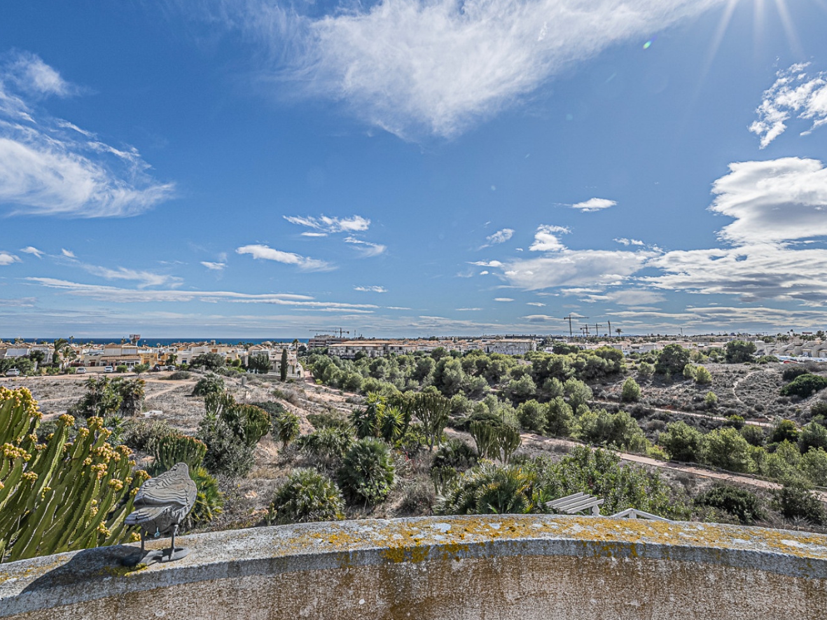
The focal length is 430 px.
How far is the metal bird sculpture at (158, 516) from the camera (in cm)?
161.0
